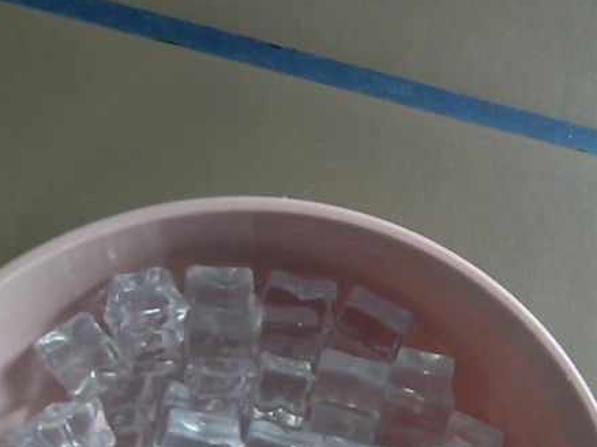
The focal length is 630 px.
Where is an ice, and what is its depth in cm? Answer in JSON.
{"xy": [81, 355], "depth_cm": 19.0}
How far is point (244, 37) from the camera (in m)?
0.243
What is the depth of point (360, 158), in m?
0.248
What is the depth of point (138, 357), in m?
0.194
